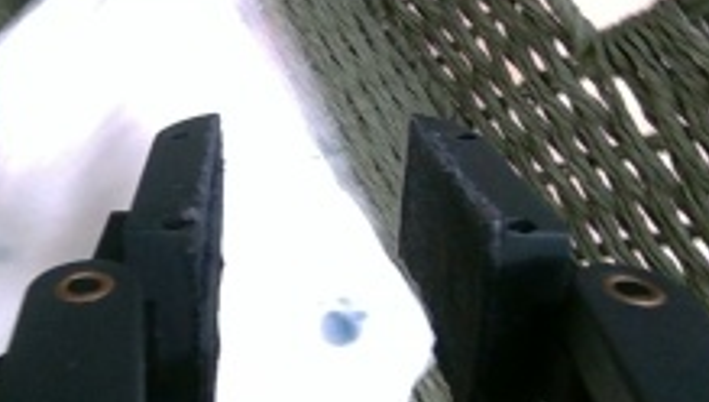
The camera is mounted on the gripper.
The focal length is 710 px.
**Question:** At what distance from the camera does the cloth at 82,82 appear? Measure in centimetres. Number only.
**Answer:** 19.4

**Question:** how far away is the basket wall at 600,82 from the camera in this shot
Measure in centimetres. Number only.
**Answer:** 20.5

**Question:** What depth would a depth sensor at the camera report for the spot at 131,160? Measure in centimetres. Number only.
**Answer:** 19.6

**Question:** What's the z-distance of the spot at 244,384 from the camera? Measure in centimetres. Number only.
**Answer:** 20.4

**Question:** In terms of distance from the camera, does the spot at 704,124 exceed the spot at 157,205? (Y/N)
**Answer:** Y

